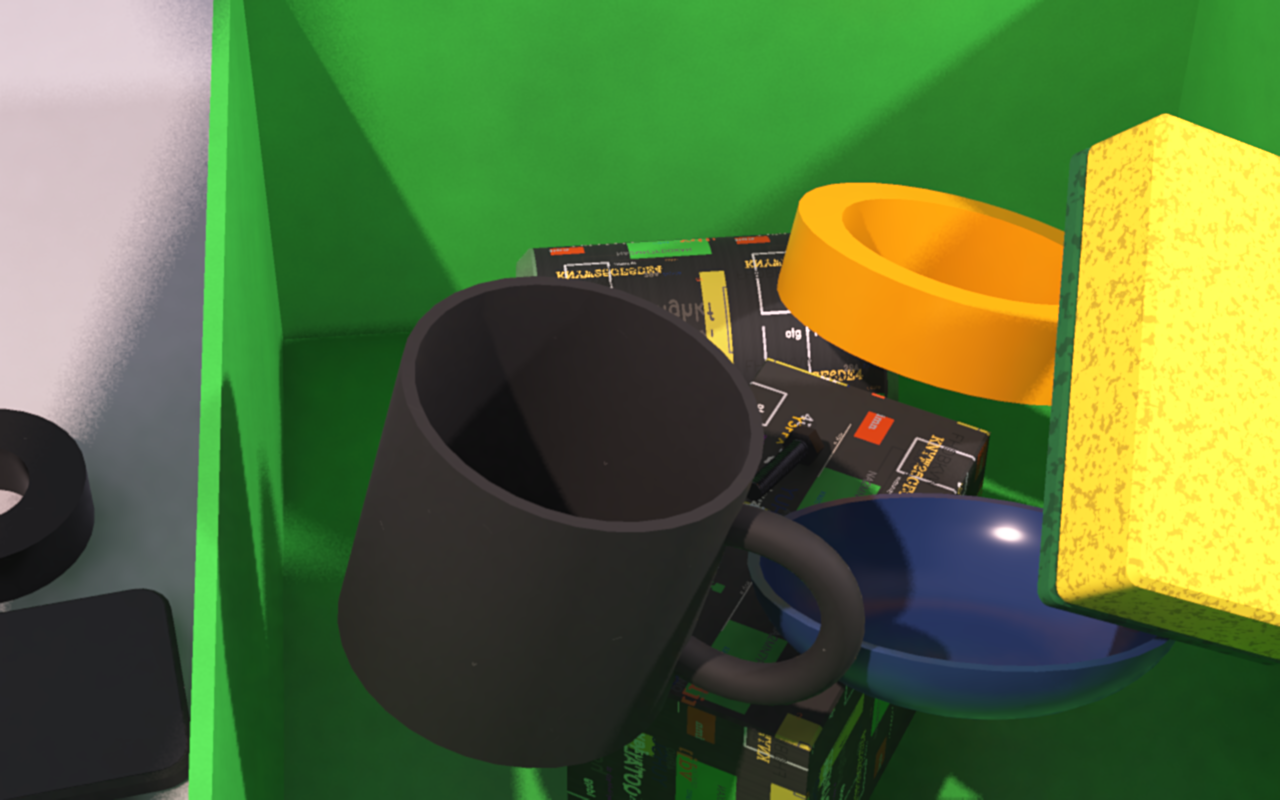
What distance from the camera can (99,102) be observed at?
960mm

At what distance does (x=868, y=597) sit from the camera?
2.196ft

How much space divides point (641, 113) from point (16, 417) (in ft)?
0.709

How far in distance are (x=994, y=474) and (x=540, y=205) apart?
0.167 meters

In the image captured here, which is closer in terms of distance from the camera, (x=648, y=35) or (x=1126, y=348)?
(x=1126, y=348)

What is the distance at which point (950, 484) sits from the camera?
704 mm

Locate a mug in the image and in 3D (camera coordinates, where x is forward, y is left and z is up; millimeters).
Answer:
[551,593], at (560, 19, -41)

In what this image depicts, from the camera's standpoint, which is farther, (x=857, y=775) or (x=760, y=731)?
(x=857, y=775)

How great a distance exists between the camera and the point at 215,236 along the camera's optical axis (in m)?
0.643

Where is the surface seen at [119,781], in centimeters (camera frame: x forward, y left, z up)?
(72.4, 14.4, -10.6)

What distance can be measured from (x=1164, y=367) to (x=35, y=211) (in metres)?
0.472

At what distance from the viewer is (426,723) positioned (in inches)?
23.38

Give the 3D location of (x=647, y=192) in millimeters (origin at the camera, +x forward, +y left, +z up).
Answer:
(835, -2, 66)

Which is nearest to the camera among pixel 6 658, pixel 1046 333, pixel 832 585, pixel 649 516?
pixel 832 585

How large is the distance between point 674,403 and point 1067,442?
0.092m

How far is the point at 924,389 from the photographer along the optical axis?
0.848 metres

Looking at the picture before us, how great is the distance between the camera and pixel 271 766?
68.6 centimetres

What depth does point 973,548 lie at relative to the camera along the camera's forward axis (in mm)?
682
